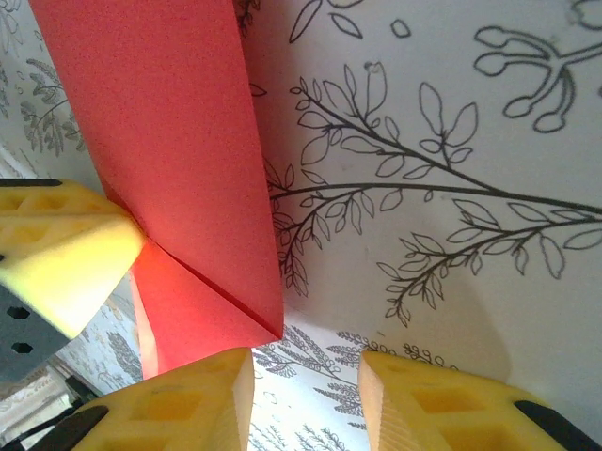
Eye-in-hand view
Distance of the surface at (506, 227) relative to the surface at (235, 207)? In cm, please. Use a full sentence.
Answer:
A straight line from the surface at (235, 207) to the surface at (506, 227) would be 5.9 cm long.
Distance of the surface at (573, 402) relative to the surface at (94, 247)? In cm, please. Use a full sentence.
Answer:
A straight line from the surface at (94, 247) to the surface at (573, 402) would be 12.7 cm long.
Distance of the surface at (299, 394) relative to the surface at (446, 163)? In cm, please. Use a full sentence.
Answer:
A straight line from the surface at (446, 163) to the surface at (299, 394) would be 9.2 cm long.
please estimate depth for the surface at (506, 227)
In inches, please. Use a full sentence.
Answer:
In this image, the depth of the surface at (506, 227) is roughly 2.2 in.
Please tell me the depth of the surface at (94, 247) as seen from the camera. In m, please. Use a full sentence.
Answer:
Looking through the camera, the surface at (94, 247) is about 0.116 m away.
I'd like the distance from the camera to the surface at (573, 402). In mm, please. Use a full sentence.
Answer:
Relative to the camera, the surface at (573, 402) sits at a depth of 62 mm.
